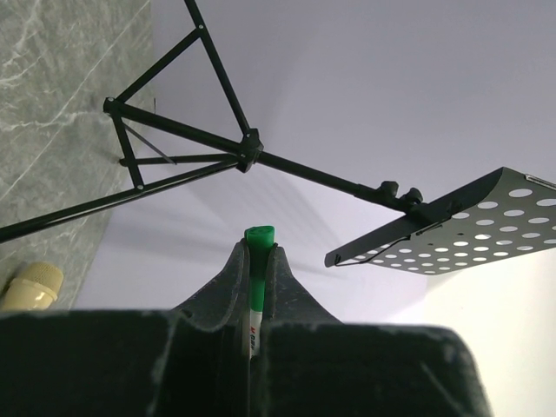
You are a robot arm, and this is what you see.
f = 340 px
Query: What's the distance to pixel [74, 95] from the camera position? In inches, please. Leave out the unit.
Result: 15.7
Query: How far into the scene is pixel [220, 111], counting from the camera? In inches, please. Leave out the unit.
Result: 32.8
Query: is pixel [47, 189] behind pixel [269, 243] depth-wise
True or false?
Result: true
